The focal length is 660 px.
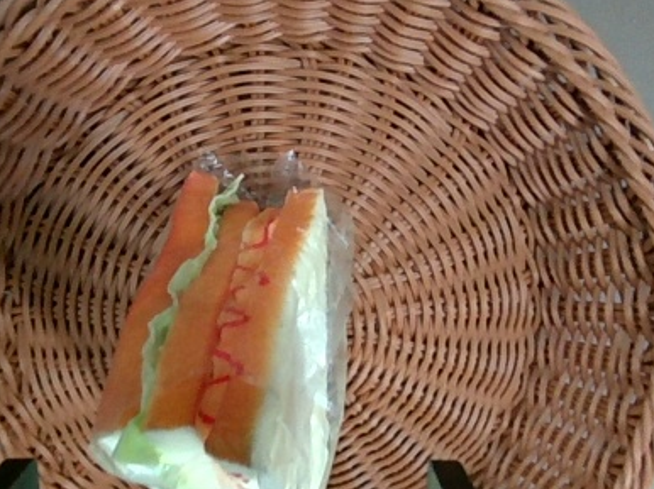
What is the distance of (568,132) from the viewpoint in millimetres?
240

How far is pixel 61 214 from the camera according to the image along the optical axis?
0.813ft

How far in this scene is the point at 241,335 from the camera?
0.555 ft

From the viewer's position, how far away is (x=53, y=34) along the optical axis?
0.686ft

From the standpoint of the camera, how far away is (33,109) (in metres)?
0.22

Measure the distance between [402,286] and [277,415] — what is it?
0.376 feet

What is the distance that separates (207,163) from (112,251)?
0.166 feet

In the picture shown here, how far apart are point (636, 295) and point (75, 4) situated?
0.22m

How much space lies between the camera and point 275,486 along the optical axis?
16.6cm

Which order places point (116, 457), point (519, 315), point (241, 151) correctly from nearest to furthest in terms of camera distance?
point (116, 457)
point (241, 151)
point (519, 315)

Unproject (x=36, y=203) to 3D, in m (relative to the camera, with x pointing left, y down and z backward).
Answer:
(0.113, -0.016, -0.248)

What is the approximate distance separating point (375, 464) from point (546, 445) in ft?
0.23

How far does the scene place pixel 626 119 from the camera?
0.749ft

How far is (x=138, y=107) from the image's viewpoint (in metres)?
0.25

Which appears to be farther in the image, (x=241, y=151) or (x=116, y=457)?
(x=241, y=151)

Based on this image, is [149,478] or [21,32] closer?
[149,478]

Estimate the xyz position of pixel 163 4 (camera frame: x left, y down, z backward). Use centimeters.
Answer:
(5.5, -8.1, -21.9)

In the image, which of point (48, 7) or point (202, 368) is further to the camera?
point (48, 7)

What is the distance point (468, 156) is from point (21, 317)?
0.19m

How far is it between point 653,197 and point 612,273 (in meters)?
0.04

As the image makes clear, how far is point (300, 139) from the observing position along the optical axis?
0.835 ft

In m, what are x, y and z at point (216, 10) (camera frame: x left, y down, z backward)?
(0.039, -0.082, -0.231)

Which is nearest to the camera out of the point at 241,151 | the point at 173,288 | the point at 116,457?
the point at 116,457
